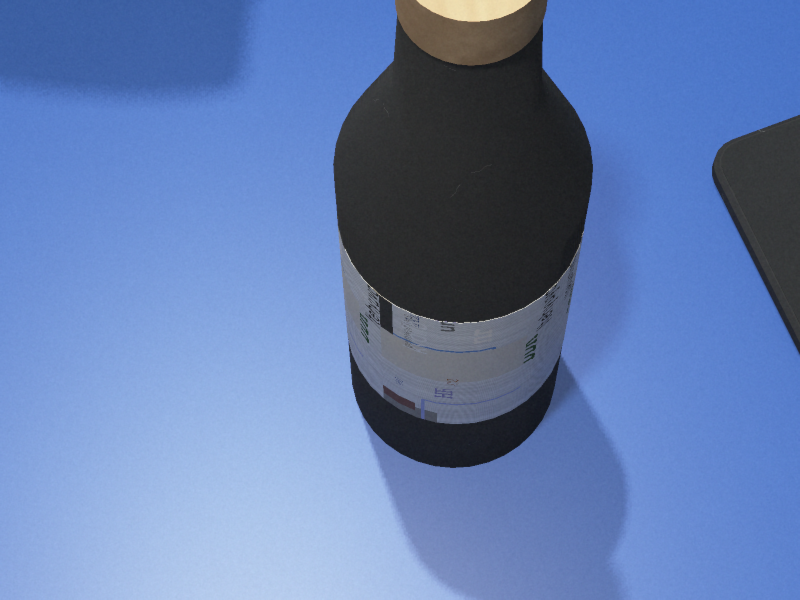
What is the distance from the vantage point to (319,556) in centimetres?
58.1

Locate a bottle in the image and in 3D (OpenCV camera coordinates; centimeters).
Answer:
(460, 231), at (1.3, -1.5, 44.9)

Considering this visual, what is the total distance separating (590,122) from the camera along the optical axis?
24.87 inches

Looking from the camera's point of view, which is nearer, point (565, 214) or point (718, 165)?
point (565, 214)

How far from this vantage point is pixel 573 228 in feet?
1.532

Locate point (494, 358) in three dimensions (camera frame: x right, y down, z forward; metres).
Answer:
(0.023, 0.015, 0.510)

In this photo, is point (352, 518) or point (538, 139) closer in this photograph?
point (538, 139)

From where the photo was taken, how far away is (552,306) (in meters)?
0.501

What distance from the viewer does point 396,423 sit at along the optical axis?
0.569 m

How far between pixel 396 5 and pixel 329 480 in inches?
8.66

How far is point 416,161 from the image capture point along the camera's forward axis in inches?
17.24

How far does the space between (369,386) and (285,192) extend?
3.49 inches

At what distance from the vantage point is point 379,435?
593 mm

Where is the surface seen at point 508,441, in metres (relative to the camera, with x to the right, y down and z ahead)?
(0.031, 0.040, 0.581)

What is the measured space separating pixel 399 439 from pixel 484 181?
157 mm

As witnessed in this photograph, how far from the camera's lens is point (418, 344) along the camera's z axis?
502mm
